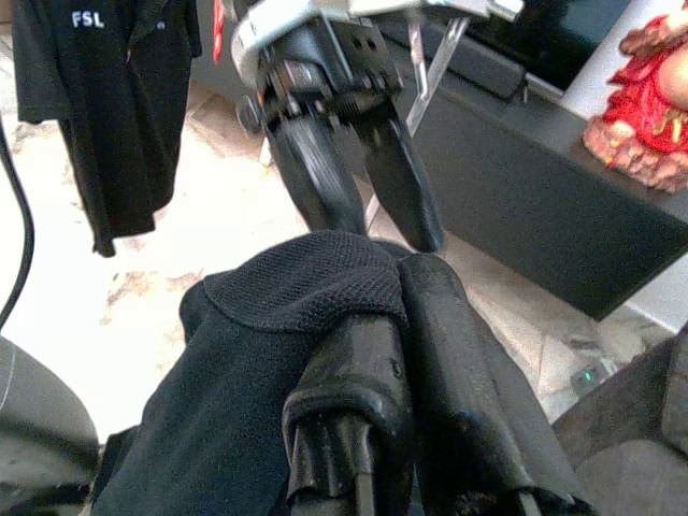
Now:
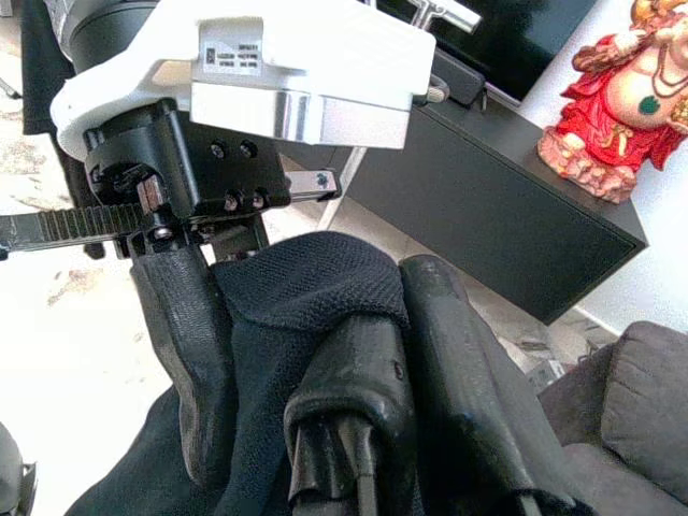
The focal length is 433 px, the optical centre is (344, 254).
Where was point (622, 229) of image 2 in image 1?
[678, 219]
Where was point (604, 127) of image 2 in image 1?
[656, 113]
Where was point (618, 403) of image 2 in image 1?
[681, 398]
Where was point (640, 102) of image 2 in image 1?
out of view
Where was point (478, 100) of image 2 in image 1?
[519, 93]
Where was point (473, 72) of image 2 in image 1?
[513, 64]
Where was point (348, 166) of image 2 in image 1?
hidden
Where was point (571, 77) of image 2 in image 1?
[617, 64]
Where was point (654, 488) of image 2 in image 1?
out of view
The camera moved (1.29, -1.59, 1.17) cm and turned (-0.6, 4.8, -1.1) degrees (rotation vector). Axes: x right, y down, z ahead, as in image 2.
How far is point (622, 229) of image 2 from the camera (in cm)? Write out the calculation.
Same point in image 1: (678, 219)
Lens distortion: small
Corrected for the turn = (678, 219) rotated by (0.6, -4.8, 1.1) degrees = (624, 222)
Disparity in y = 222 − 229 = -7 px, too small to triangulate
Depth ≈ 96.9 cm
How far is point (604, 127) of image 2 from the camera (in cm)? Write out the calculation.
Same point in image 1: (656, 113)
Lens distortion: small
Corrected for the turn = (656, 113) rotated by (0.6, -4.8, 1.1) degrees = (607, 121)
Disparity in y = 121 − 127 = -6 px, too small to triangulate
Depth ≈ 102.9 cm
